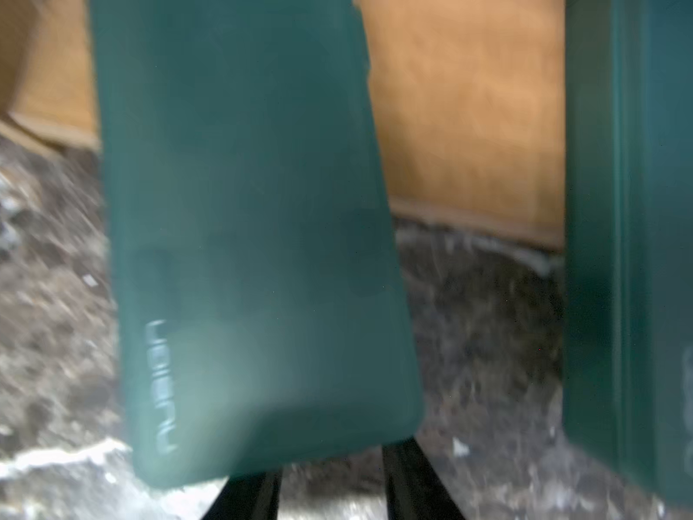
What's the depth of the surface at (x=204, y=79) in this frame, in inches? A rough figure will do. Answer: 3 in
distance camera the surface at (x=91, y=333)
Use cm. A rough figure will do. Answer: 11 cm
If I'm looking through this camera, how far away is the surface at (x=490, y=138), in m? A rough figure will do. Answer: 0.10 m
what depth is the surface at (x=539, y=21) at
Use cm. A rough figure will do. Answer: 11 cm
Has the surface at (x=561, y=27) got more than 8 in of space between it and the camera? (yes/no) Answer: No
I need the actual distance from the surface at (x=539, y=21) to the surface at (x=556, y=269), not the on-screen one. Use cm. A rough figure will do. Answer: 9 cm
